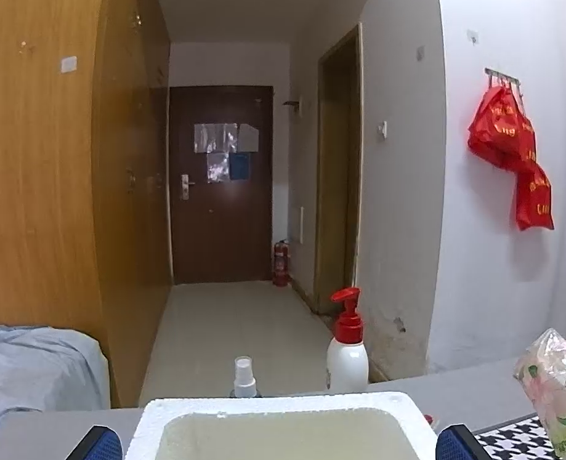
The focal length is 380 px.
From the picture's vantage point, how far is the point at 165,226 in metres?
3.444

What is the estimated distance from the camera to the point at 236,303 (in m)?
3.249

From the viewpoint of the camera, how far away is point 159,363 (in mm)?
2103

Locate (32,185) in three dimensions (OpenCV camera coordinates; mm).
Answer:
(-888, -211, 1155)

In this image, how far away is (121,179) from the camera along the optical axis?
1682 millimetres

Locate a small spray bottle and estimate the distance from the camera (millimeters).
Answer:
(246, 375), 353 millimeters

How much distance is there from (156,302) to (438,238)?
2046 millimetres

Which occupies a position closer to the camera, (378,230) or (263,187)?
(378,230)

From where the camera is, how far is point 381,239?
1.892 meters

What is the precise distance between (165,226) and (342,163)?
5.883 ft

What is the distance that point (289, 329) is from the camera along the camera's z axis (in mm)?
2686

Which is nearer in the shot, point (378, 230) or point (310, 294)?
point (378, 230)

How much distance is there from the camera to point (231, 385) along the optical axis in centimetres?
187.5

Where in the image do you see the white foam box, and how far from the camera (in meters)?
(275, 403), 0.226 meters

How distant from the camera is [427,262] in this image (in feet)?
4.813

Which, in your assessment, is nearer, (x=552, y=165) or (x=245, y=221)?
(x=552, y=165)

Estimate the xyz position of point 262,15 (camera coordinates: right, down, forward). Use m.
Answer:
(-0.168, -1.950, 3.015)

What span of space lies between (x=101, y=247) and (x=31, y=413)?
38.28 inches

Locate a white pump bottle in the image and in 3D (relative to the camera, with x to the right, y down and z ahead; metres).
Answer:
(347, 345), at (0.064, 0.111, 0.354)

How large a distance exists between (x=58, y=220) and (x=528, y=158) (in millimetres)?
1782
